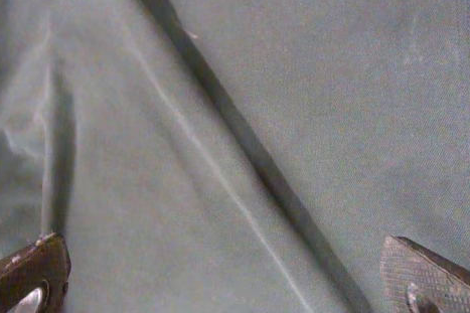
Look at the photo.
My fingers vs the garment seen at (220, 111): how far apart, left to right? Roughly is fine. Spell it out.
Left: one centimetre

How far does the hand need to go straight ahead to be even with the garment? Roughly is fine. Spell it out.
Fourteen centimetres

